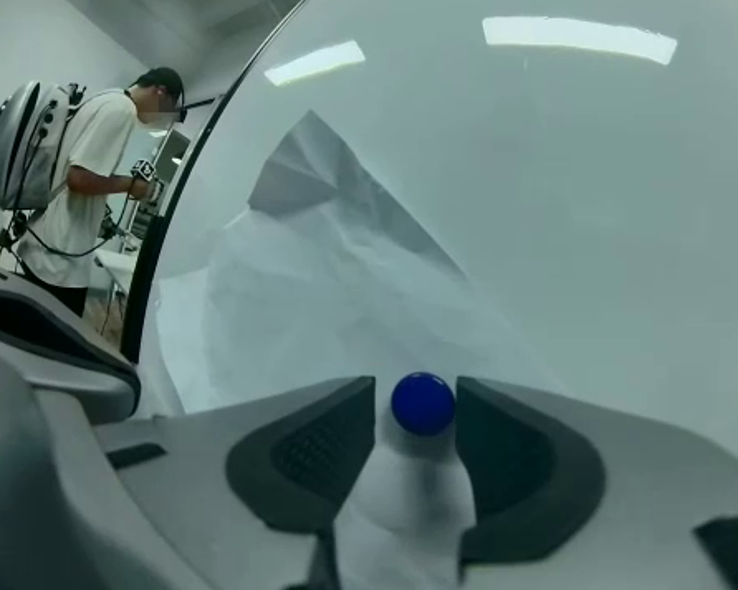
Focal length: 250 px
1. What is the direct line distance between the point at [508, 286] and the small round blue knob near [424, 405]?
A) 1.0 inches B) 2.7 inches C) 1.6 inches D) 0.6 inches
B)
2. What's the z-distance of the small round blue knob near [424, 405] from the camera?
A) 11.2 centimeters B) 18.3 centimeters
A)
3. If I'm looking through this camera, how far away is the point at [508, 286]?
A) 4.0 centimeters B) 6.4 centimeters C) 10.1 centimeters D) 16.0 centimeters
C)
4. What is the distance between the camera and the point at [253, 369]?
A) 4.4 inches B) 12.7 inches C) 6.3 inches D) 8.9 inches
C)
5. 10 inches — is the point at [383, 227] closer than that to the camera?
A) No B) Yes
B)
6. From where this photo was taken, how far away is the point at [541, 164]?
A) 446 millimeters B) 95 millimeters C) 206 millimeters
B)
